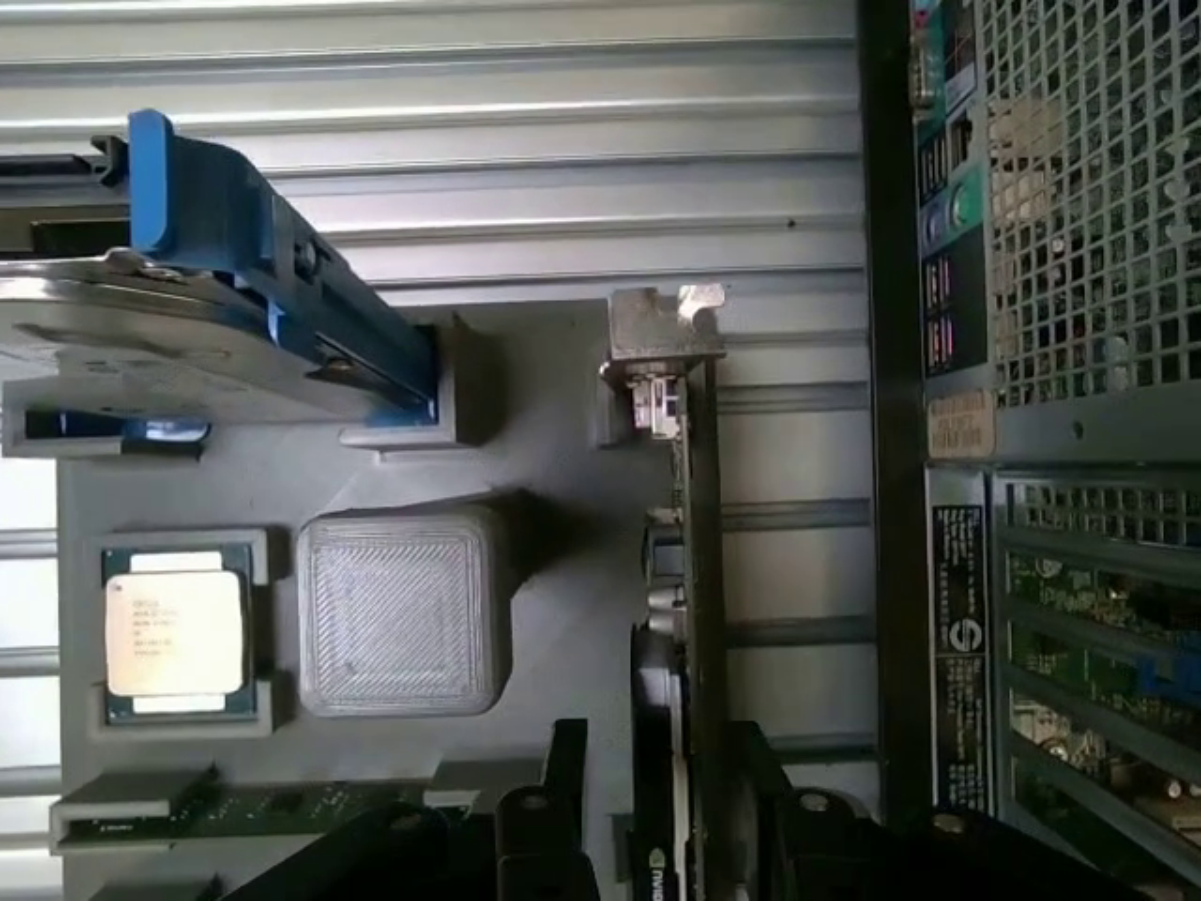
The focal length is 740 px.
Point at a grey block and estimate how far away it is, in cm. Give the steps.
Pixel: (406, 610)
Edges: (298, 613), (510, 606)
Span in the image = √((510 − 298)² + (613 − 606)²) = 212 px
Real span ≈ 2.9 cm
Distance = focal length × real span / span in the image = 740 × 2.9 / 212 = 10.1 cm
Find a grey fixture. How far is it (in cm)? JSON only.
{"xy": [547, 562], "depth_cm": 24.1}
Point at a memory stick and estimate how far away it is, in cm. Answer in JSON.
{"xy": [244, 806], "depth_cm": 22.4}
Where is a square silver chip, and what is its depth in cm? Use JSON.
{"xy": [177, 635], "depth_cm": 22.2}
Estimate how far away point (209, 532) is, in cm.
22.9
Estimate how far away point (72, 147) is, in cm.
24.8
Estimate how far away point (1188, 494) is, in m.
0.13
